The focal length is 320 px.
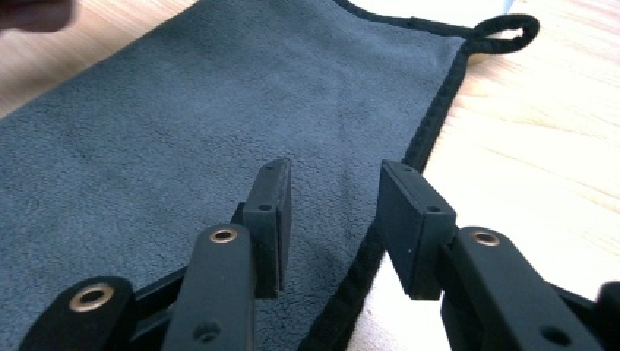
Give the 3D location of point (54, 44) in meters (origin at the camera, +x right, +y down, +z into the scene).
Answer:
(-0.178, -0.091, 0.220)

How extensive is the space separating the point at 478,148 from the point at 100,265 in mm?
191

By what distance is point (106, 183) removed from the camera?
14.3 cm

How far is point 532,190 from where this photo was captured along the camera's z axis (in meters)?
0.166

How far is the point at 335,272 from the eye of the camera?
0.115 meters

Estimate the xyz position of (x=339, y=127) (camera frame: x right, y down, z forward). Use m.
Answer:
(0.017, -0.026, 0.175)

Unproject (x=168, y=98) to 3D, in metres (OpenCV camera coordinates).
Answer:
(-0.082, -0.045, 0.185)

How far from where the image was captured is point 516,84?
22.0 cm

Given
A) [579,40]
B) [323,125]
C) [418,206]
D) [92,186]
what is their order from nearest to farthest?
1. [418,206]
2. [92,186]
3. [323,125]
4. [579,40]

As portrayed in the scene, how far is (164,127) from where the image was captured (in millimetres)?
171

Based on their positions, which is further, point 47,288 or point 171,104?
point 171,104

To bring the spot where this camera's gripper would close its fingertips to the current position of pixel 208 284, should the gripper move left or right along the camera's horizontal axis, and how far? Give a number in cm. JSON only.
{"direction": "left", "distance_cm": 2.6}

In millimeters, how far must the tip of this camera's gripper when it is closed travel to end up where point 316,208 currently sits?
27

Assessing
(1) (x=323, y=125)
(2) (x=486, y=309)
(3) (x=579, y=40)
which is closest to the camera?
(2) (x=486, y=309)

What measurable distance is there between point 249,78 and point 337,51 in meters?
0.062

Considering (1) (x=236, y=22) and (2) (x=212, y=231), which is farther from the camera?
(1) (x=236, y=22)

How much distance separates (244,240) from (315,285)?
5.1 centimetres

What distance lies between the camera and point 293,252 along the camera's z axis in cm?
12.0

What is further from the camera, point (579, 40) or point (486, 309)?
point (579, 40)

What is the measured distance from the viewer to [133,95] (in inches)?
7.26

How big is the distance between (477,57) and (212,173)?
0.203m

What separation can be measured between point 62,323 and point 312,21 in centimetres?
22.8

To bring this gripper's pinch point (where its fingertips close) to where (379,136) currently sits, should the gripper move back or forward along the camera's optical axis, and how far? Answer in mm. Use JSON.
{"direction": "forward", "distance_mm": 59}

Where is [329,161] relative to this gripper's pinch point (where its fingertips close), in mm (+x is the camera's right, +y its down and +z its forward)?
(1, -13, 49)

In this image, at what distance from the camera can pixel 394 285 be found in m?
0.123

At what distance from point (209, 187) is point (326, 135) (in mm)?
67

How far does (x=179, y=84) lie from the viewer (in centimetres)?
19.2
